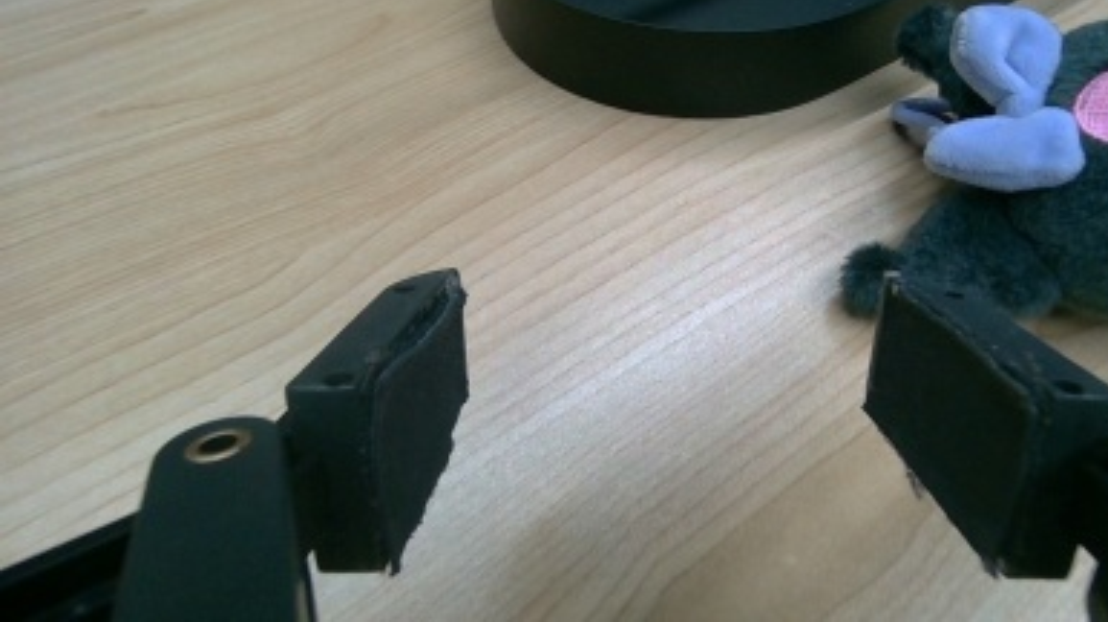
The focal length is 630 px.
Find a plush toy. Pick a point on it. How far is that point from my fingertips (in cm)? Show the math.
Where the fingertips would meet: at (667, 312), depth ≈ 11.2 cm
Plush toy: at (1095, 203), depth ≈ 12.7 cm
Ahead = object depth - fingertip depth = 12.7 - 11.2 = 1.5 cm
Right of the fingertips ≈ 9.0 cm
Down from the fingertips ≈ -2.2 cm
Straight-line distance = √(ahead² + right² + down²) = √(1.5² + 9.0² + (-2.2)²) = 9.4 cm
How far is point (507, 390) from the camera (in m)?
0.142
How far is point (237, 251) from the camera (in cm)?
16.7
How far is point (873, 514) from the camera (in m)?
0.125
